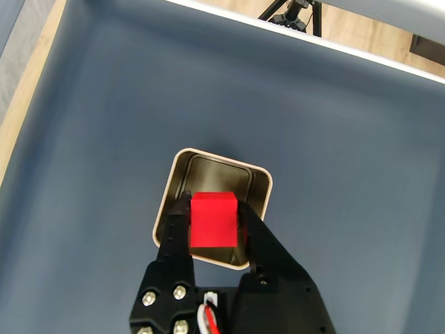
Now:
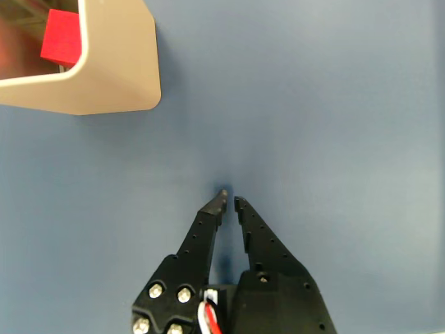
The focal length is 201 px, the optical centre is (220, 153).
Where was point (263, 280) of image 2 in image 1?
on the gripper
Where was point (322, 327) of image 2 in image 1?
on the gripper
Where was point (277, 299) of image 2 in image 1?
on the gripper
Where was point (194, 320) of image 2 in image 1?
on the gripper
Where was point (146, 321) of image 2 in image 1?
on the gripper
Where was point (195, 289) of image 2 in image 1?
on the gripper
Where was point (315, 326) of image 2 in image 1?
on the gripper
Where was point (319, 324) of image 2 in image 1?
on the gripper
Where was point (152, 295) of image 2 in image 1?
on the gripper
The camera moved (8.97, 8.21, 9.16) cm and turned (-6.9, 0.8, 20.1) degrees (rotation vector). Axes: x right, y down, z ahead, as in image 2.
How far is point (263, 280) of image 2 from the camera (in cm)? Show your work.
Match in image 1: it moves with the camera, so can't triangulate
Depth by eye ~ 8.0 cm
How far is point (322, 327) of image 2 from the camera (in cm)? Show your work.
Match in image 1: it moves with the camera, so can't triangulate
Depth by eye ~ 6.6 cm
